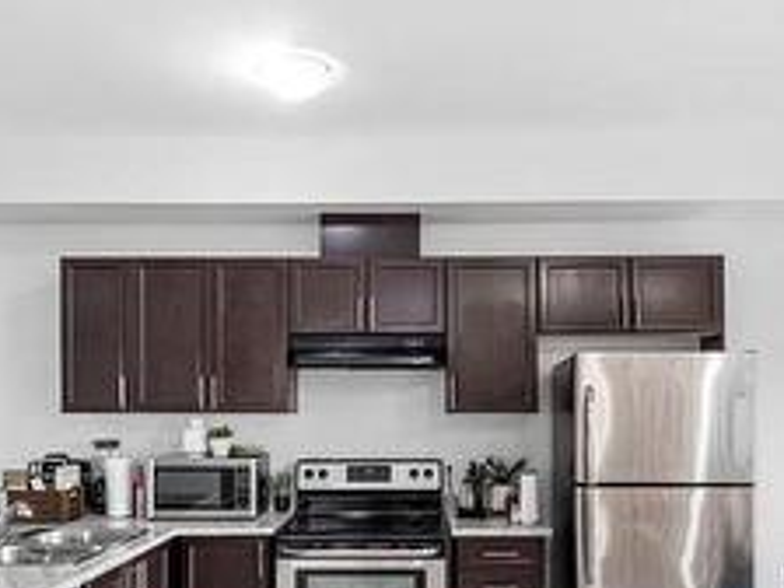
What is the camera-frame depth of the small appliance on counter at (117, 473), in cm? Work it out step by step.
Edges: (112, 437), (122, 519)
True size parallel to the image plane: about 39.1 cm
Apparent size = sqrt((122 - 112)^2 + (519 - 437)^2) = 83 px
Focal length: about 920 px
Distance from the camera = focal length * true size / apparent size = 920 * 39.1 / 83 = 433.4 cm
